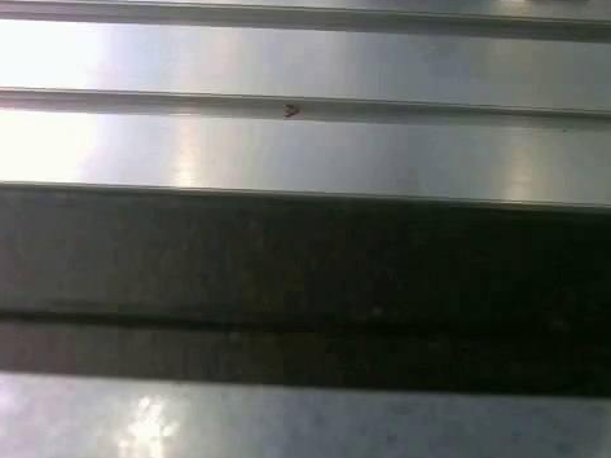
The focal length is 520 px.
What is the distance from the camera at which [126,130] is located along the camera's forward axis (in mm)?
219

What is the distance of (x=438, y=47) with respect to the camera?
22.2 cm

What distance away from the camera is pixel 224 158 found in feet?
0.713

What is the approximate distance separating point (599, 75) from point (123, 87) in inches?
7.98

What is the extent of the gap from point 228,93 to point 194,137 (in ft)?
0.076

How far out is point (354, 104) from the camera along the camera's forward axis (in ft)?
0.718

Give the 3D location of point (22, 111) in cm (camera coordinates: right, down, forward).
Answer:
(-11.9, -4.9, 22.1)

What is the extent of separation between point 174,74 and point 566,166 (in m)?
0.169

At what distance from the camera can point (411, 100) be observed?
0.715 ft

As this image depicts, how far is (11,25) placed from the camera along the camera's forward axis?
0.226 m

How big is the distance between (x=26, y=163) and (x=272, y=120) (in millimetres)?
103

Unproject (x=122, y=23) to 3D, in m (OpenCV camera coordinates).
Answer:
(-0.079, -0.088, 0.227)

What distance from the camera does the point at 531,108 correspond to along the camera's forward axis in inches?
8.46

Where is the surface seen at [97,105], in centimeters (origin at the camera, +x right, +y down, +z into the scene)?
(-8.7, -5.2, 22.1)

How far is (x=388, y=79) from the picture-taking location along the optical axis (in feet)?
0.723

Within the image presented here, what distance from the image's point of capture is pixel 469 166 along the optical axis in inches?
8.44

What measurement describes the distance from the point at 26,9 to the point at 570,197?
0.801 ft

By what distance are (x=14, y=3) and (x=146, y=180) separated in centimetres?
9.8
